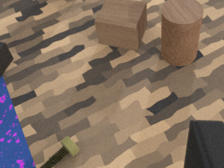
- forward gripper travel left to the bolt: 0.099 m
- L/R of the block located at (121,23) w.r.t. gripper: right
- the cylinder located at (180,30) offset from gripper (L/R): 0.068 m right
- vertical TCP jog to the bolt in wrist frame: 0.088 m down
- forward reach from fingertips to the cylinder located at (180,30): 0.156 m
